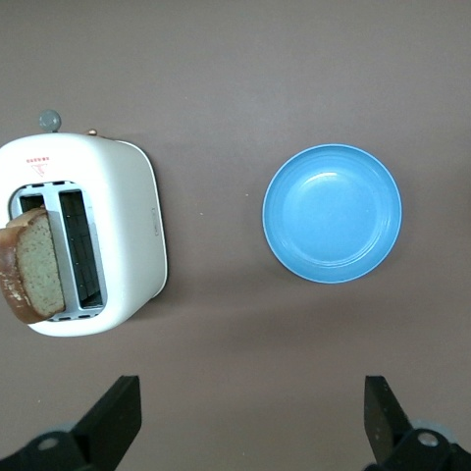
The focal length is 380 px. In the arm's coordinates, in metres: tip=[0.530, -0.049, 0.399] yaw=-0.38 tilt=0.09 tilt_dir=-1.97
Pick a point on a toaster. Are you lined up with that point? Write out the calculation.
Toaster: pixel (118, 206)
Where the gripper would land: (271, 234)
Error right in the picture ≈ -0.161 m
Error up in the picture ≈ 0.056 m
Picture right, in the arm's axes = (cos(yaw), sin(yaw)) = (cos(-0.38), sin(-0.38)) = (0.929, -0.371)
Picture up, in the arm's axes = (-sin(yaw), cos(yaw)) = (0.371, 0.929)
Move = error right × picture right + error up × picture up = -0.161 × (0.929, -0.371) + 0.056 × (0.371, 0.929) = (-0.129, 0.112) m
Target = tip + move = (0.530, -0.049) + (-0.129, 0.112) = (0.401, 0.063) m
Distance to move = √((-0.129)² + 0.112²) = 0.171 m
Lined up (within 0.02 m)? 0.171 ≥ 0.02, so no
